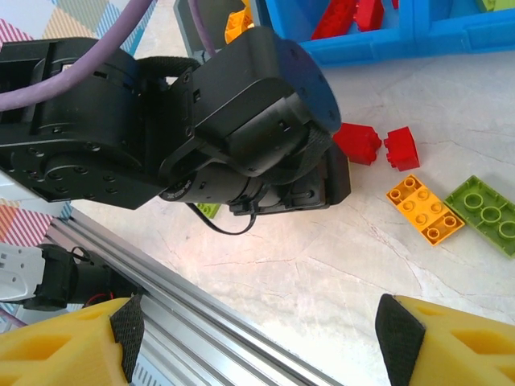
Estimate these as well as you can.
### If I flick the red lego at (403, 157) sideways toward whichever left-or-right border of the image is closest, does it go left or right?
right

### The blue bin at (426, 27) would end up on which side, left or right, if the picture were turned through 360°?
right

